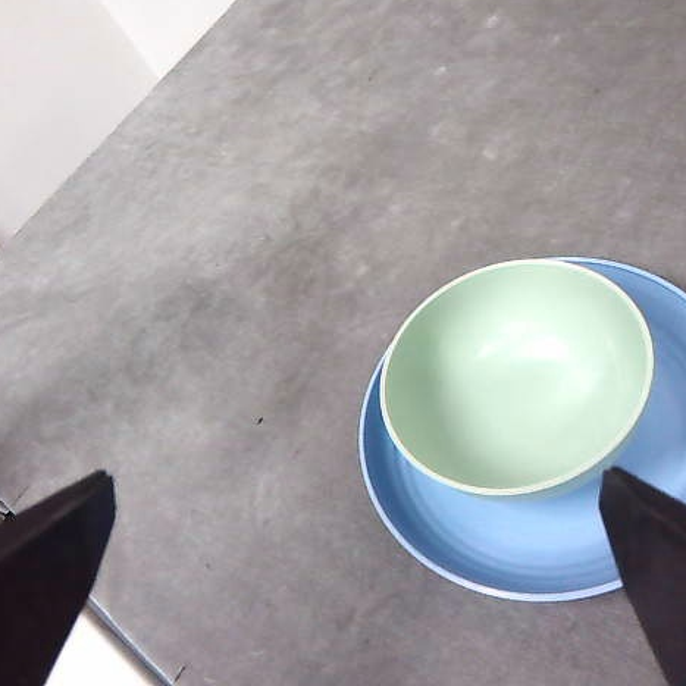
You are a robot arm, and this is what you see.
Query: Suppose the blue plate at pixel <523, 550> moved straight down the image without any sideways drift. Would it end up in the left half of the frame?
Options: yes | no
Result: no
Query: If the image were mistakenly rotated 180 degrees, which side of centre would the blue plate at pixel <523, 550> land on, right or left?
Options: right | left
Result: left
